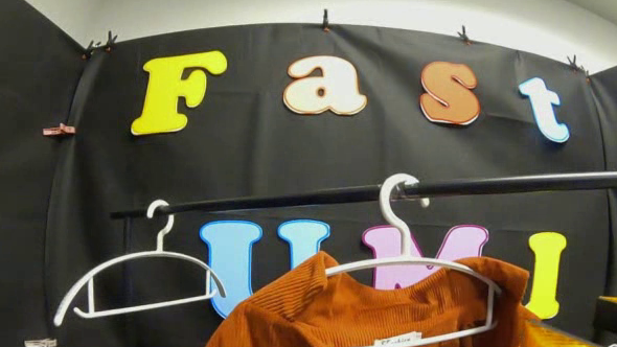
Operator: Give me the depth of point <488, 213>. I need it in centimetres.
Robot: Roughly 83.7 cm.
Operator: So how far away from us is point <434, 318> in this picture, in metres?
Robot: Roughly 0.324 m.
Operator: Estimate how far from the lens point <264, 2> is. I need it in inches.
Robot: Roughly 46.9 in.
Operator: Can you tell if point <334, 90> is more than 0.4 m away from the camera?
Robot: Yes.
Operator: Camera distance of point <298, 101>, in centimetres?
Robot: Roughly 96.5 cm.
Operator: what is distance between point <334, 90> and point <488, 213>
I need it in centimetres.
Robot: Roughly 60.1 cm.
